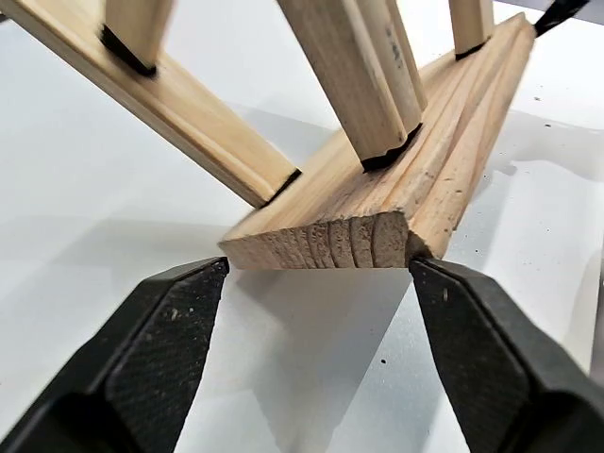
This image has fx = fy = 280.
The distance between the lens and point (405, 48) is 106 millimeters.
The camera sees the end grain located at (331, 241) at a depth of 109 millimeters.
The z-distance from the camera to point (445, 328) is 74 millimeters.
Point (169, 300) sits 65 millimeters from the camera.
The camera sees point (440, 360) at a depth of 77 millimeters.
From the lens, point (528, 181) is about 257 millimeters away.
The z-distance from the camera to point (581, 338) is 180 millimeters.
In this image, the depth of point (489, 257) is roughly 215 millimeters.
